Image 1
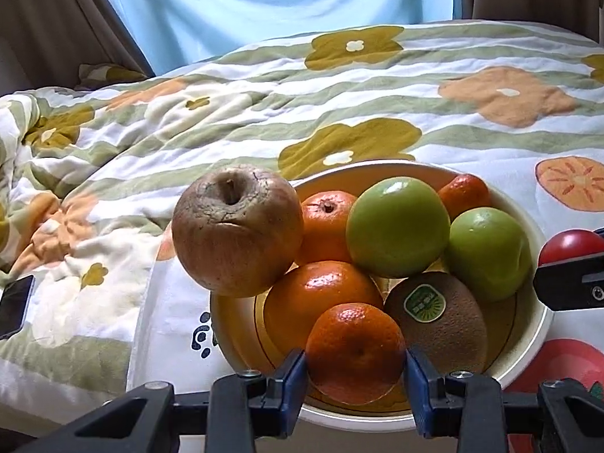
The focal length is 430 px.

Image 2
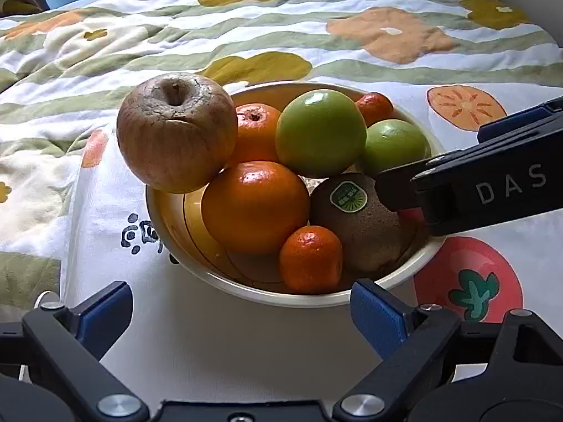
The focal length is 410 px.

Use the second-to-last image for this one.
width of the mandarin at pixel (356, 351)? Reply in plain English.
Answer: Measured across, the mandarin at pixel (356, 351) comes to 1.3 inches.
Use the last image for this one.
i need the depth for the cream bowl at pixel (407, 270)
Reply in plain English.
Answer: From where the picture was taken, the cream bowl at pixel (407, 270) is about 7.8 inches away.
